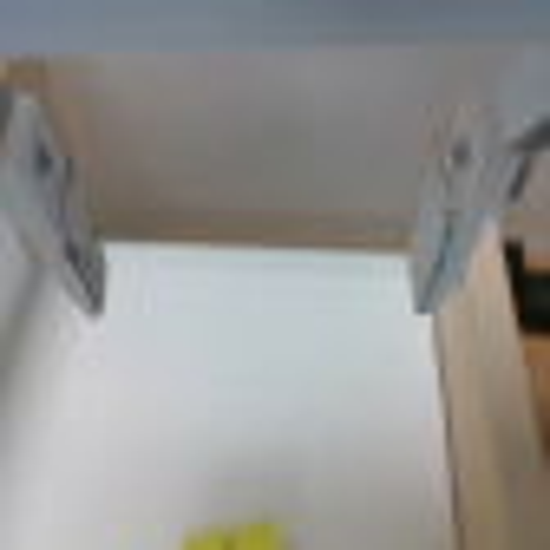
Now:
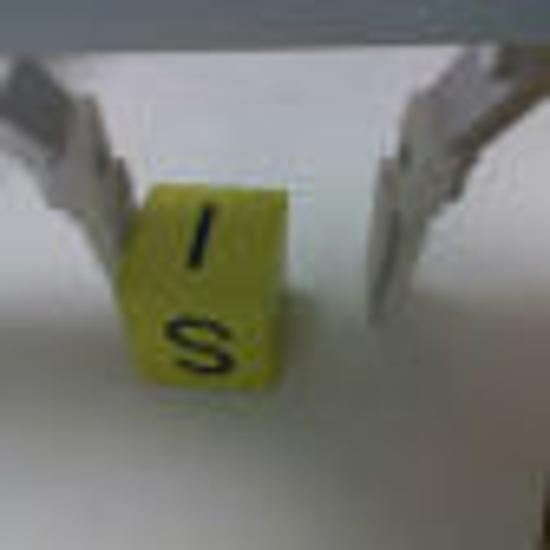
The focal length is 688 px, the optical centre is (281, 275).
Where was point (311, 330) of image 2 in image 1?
out of view
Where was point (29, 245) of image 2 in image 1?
out of view
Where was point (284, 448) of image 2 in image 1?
out of view
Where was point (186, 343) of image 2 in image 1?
out of view
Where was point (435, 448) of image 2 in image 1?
out of view
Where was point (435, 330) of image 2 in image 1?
out of view
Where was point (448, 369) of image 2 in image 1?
out of view
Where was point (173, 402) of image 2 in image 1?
out of view
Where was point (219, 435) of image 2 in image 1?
out of view
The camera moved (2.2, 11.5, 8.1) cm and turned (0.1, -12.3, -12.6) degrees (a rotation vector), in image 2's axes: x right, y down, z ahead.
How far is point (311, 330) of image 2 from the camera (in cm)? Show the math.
In image 1: out of view, so can't triangulate
Estimated depth ≈ 17.7 cm
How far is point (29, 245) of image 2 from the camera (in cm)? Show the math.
In image 1: out of view, so can't triangulate
Estimated depth ≈ 19.9 cm
